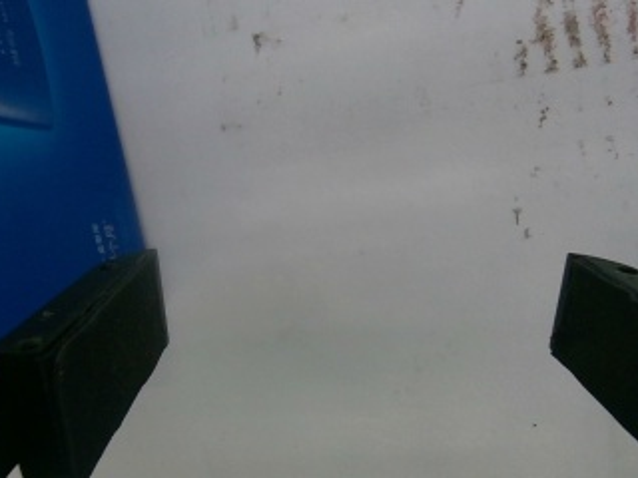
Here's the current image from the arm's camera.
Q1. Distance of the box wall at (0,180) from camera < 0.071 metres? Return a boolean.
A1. false

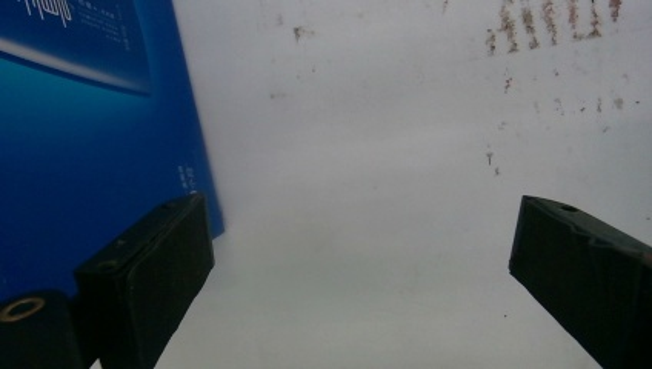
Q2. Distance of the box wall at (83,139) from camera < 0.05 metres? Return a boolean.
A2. false

